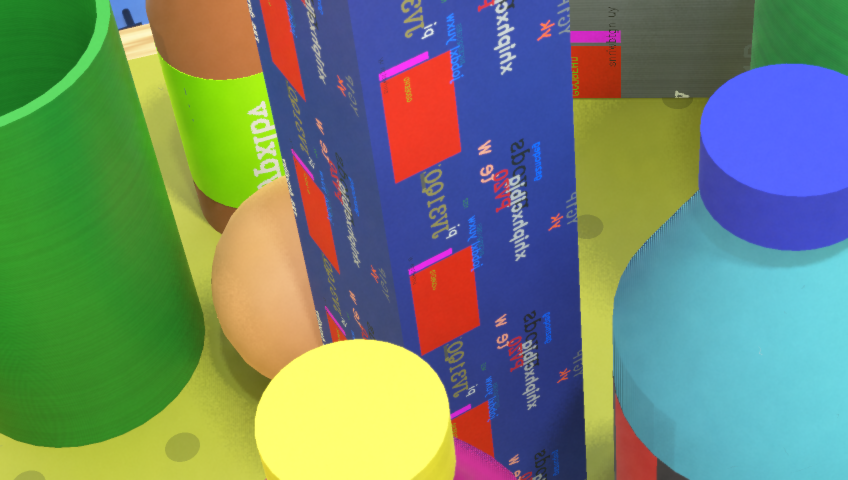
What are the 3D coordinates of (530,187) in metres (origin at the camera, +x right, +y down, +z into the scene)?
(0.020, -0.010, 0.327)

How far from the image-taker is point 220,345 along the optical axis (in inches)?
18.35

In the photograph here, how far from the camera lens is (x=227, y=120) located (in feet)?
1.481

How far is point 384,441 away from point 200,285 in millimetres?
227

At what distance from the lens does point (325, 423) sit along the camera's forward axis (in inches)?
10.42

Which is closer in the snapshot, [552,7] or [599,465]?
[552,7]

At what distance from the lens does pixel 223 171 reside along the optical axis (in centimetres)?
46.8

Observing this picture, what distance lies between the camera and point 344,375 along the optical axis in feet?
0.887

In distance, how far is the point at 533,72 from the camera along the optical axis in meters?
0.306

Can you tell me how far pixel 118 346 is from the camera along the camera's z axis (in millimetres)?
427

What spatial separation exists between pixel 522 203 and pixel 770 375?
2.45 inches

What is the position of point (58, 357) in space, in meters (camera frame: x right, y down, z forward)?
(-0.089, 0.029, 0.421)

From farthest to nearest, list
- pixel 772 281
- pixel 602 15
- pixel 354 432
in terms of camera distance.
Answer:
pixel 602 15 > pixel 772 281 > pixel 354 432

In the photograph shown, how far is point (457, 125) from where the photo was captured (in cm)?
30.5

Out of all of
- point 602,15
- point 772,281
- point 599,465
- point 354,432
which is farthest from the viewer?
point 602,15

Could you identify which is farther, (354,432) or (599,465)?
(599,465)

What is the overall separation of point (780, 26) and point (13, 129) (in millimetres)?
160

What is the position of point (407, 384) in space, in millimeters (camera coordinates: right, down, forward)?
(-3, 22, 268)

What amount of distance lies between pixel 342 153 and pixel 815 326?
0.294 ft

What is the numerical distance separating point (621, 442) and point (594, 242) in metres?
0.150

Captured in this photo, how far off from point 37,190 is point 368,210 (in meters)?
0.098

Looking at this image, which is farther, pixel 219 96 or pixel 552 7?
pixel 219 96

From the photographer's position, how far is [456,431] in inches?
14.49
